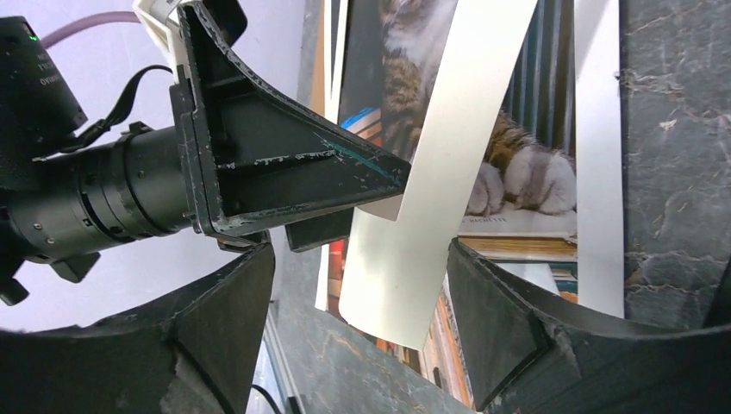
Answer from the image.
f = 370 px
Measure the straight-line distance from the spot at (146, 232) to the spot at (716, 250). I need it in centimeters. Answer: approximately 23.4 cm
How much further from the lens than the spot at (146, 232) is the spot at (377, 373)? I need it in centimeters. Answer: approximately 8.1 cm
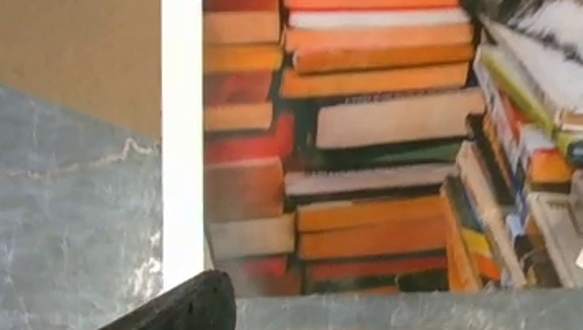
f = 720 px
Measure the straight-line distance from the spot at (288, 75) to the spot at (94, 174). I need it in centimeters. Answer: approximately 9.2 cm
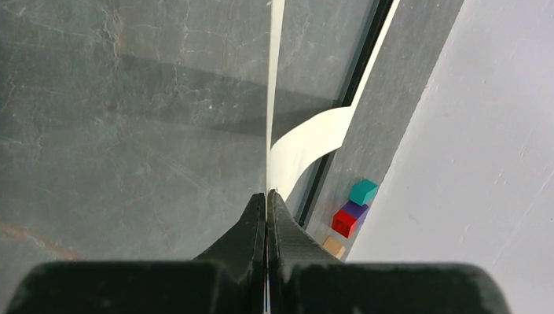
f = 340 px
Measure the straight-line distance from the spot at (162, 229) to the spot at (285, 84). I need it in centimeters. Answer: approximately 14.9 cm
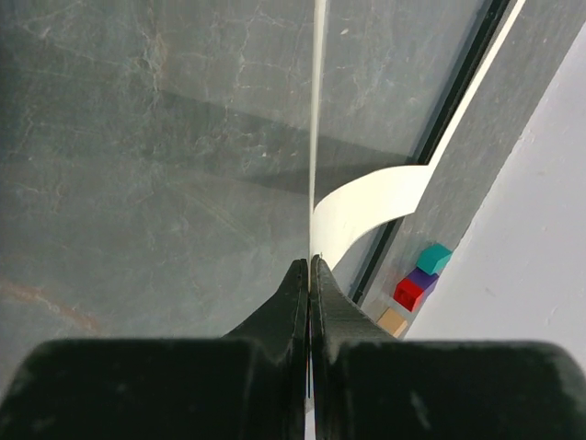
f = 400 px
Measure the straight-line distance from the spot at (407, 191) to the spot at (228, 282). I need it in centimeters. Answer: approximately 21.0 cm
